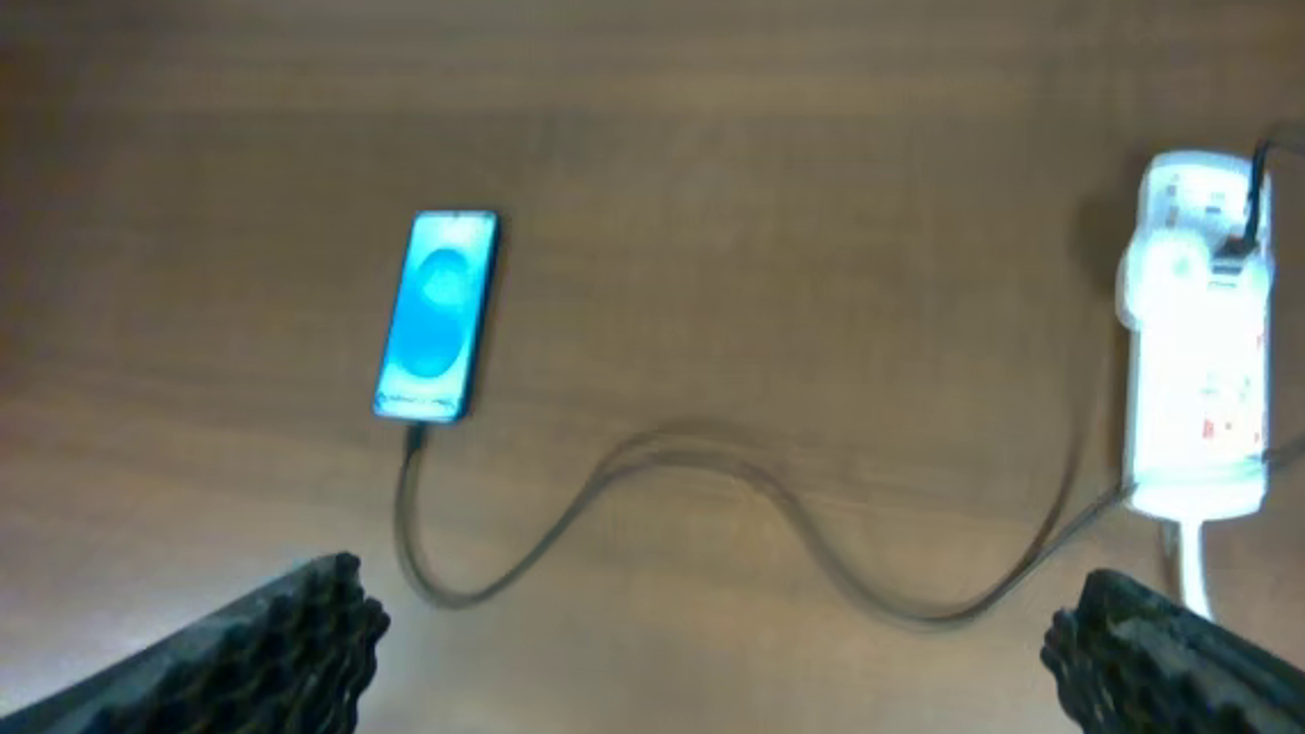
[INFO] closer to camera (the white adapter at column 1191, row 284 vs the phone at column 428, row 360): white adapter
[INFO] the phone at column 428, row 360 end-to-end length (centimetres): 16.1
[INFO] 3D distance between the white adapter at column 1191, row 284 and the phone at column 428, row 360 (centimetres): 49.4
